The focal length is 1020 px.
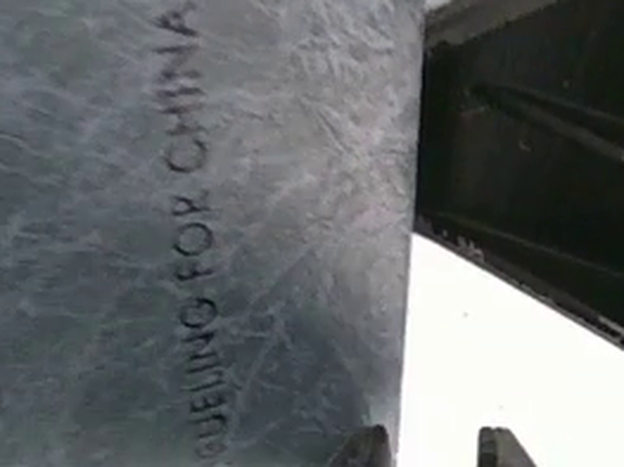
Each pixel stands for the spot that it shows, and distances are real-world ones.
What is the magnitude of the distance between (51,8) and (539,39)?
0.199 ft

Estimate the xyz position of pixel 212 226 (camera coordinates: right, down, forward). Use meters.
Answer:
(-0.011, -0.001, 0.122)

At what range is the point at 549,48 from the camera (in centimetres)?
13.1

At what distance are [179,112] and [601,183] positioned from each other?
0.187 feet

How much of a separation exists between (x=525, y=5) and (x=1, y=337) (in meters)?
0.074

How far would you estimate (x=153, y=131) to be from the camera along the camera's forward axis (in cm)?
11.3

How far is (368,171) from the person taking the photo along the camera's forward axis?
0.427 ft

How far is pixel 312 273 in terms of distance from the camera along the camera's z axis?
0.432 feet

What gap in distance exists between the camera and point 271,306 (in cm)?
13.0

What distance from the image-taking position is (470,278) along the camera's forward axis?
0.212m

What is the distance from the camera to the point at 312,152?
4.90 inches

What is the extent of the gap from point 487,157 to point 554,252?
1.6 centimetres

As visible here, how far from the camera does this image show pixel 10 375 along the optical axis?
0.118 meters

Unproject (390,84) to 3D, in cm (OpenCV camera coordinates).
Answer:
(1.0, -1.8, 12.6)

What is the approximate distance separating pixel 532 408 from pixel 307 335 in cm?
12.3

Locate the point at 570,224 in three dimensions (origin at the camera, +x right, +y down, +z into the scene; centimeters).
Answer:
(3.6, -0.1, 13.9)

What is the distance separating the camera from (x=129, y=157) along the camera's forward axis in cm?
11.3

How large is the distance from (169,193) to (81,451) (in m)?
0.034
